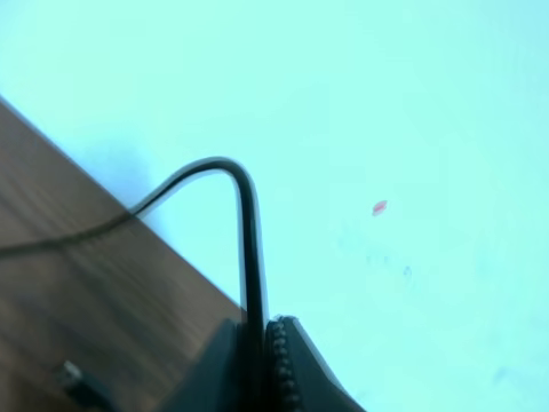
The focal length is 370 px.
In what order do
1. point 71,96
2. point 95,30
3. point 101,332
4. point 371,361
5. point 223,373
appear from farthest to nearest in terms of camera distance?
point 371,361 > point 71,96 > point 95,30 > point 101,332 > point 223,373

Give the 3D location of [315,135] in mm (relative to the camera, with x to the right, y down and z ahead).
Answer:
(29, -51, 271)

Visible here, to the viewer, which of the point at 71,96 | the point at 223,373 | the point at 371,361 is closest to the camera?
the point at 223,373

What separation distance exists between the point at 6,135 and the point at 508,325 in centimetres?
43.7

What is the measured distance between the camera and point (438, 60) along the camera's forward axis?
0.23 m

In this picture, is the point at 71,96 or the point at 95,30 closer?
the point at 95,30

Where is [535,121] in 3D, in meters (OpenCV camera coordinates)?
(0.160, -0.051, 0.232)

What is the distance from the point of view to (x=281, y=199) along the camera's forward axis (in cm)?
30.0

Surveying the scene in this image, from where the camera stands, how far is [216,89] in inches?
10.81

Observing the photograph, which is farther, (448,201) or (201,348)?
(201,348)

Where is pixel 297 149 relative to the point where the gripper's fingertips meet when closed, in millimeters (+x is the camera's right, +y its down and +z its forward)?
(22, -76, 183)

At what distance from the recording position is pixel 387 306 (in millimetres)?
317

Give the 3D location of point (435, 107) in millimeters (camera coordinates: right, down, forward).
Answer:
(103, -64, 243)

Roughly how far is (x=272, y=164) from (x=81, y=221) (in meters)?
0.17

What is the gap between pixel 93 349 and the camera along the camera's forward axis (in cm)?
24.8

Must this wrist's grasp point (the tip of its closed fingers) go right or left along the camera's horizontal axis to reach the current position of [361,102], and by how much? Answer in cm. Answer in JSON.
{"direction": "right", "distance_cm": 6.4}

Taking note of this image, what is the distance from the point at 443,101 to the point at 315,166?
0.310ft

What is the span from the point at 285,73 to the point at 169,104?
0.10m

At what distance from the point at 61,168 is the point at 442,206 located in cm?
31.4

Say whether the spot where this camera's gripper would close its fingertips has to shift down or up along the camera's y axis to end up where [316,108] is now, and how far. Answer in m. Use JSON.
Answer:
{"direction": "up", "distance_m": 0.102}

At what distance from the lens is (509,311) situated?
28.9 centimetres

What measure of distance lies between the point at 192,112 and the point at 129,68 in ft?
0.20

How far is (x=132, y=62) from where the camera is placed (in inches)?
11.11

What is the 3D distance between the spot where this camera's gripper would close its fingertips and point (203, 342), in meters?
0.23

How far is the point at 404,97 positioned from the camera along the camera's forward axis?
0.24 m

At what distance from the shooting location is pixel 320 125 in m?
0.27
